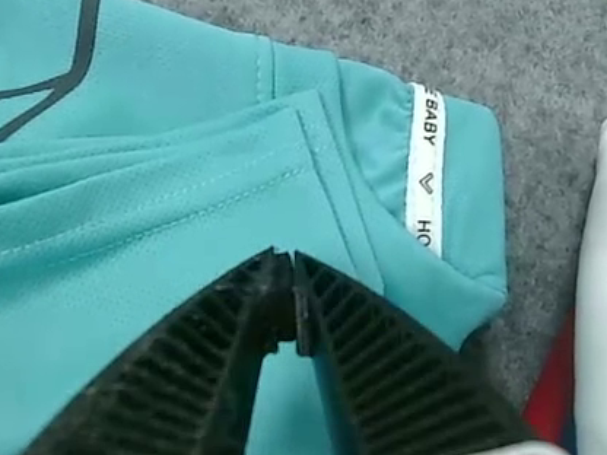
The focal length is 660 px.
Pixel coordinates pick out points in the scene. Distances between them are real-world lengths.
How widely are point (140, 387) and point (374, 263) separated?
81 millimetres

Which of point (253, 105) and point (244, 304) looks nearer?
point (244, 304)

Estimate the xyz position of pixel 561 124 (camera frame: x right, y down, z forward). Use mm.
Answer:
(87, -35, 218)

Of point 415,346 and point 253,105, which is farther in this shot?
point 253,105

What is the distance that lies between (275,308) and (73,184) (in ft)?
0.21

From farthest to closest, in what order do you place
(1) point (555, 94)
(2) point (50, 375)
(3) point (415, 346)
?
(1) point (555, 94) > (2) point (50, 375) > (3) point (415, 346)

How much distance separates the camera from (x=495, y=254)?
18.5cm

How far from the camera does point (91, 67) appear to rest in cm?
17.0

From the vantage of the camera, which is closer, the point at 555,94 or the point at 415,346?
the point at 415,346

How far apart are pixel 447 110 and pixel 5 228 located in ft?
0.40

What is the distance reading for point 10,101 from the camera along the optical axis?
0.17 metres

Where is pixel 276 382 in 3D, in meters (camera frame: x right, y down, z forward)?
(-0.006, 0.036, 0.160)

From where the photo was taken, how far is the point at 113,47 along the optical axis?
17.1 centimetres

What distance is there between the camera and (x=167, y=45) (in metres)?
0.17

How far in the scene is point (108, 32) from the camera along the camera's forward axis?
0.561 ft

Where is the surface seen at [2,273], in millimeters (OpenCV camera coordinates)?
(-68, 10, 155)

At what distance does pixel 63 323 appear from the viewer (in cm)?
15.7

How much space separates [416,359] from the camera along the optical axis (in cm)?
10.2

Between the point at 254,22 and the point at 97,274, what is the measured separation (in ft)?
0.29

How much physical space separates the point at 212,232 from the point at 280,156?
1.04 inches

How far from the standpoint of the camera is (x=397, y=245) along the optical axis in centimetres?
17.0

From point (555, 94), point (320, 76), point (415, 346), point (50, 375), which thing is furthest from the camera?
point (555, 94)

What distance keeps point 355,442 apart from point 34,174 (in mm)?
106
